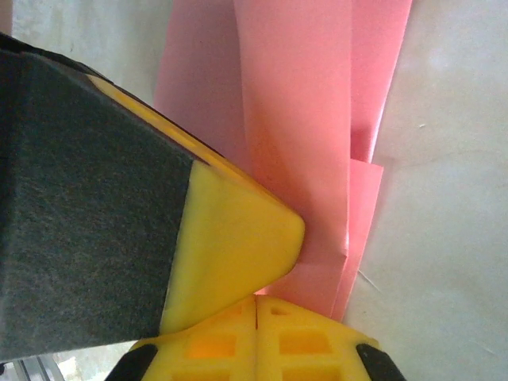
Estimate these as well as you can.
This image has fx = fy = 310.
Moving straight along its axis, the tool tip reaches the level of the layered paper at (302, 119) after 2.0 centimeters.
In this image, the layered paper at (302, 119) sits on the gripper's right.
